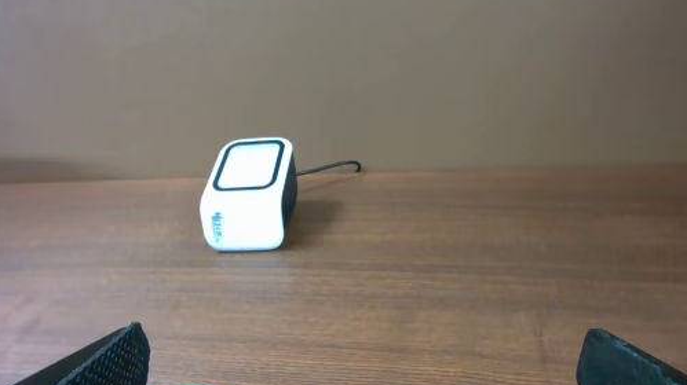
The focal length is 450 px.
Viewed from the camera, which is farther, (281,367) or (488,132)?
(488,132)

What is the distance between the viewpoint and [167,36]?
61.3 cm

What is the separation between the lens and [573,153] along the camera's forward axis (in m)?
0.582

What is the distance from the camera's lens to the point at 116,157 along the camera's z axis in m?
0.722

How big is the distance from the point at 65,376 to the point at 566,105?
1.973 feet

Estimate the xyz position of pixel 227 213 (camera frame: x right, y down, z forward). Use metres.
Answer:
(-0.120, 0.022, 0.474)

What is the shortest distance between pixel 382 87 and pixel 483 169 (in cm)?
18.0

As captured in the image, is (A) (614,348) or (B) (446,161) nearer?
(A) (614,348)

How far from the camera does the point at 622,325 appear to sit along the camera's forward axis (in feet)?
1.092

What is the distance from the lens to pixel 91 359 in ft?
0.258

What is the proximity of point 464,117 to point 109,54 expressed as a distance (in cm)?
50.5

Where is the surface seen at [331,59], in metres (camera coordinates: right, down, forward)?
(-0.016, -0.175, 0.586)

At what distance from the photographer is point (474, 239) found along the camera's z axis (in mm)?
460

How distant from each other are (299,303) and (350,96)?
309 millimetres

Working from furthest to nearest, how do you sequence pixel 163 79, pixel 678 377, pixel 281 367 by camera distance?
1. pixel 163 79
2. pixel 281 367
3. pixel 678 377

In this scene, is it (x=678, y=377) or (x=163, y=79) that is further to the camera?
(x=163, y=79)

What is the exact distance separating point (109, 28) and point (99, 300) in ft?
1.273

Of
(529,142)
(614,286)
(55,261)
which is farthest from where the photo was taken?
(529,142)

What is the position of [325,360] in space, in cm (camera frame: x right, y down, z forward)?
(-1.3, 12.7, 34.0)

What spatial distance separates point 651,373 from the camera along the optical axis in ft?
0.231

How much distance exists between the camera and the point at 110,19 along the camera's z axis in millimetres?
618

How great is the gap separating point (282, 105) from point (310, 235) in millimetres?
216

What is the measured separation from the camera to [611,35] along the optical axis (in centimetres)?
50.8
